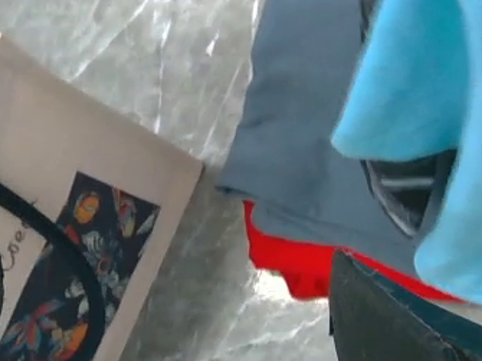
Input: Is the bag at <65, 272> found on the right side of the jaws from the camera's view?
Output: No.
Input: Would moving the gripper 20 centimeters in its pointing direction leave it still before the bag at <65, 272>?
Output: No.
